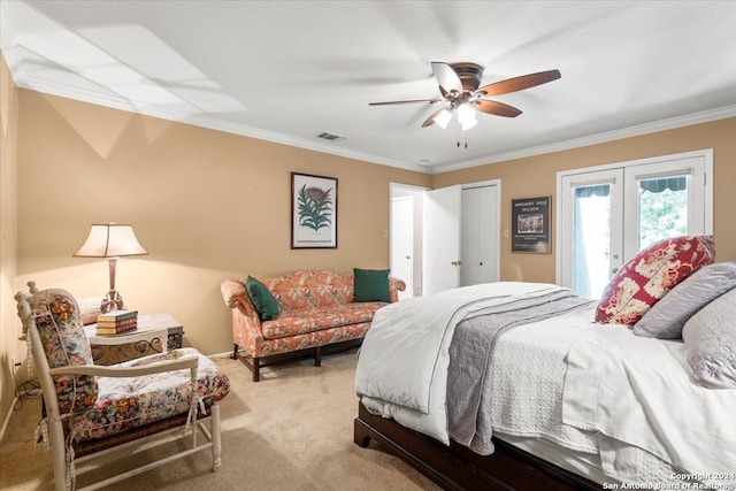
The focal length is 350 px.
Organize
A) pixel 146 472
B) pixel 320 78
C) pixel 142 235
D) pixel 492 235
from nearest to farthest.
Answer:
pixel 146 472
pixel 320 78
pixel 142 235
pixel 492 235

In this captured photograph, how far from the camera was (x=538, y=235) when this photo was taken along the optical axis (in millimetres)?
4719

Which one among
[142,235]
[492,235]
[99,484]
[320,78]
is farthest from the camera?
[492,235]

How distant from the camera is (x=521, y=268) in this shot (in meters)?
4.89

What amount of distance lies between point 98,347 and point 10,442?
669 millimetres

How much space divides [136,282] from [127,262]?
20cm

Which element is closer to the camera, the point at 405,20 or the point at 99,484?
the point at 99,484

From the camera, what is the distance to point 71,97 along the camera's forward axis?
117 inches

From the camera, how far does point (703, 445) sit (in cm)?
105

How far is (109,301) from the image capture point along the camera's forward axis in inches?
106

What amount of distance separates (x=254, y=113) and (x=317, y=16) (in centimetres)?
177

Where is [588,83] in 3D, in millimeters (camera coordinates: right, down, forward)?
(1800, -1325, 2840)

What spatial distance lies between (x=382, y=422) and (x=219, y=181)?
3061 mm

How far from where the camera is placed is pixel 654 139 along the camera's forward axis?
380 centimetres

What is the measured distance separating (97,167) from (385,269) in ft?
11.6

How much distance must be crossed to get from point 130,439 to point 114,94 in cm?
292

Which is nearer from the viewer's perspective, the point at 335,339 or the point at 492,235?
the point at 335,339

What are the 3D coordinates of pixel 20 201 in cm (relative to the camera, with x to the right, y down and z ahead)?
(-280, -35, 279)

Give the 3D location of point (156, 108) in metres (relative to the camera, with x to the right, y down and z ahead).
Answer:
(-2.05, -1.33, 3.38)

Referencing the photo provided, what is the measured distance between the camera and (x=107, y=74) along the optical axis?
8.90ft

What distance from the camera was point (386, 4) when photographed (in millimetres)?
1895

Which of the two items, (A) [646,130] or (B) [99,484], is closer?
(B) [99,484]

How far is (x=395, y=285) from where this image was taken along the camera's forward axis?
4.62 m
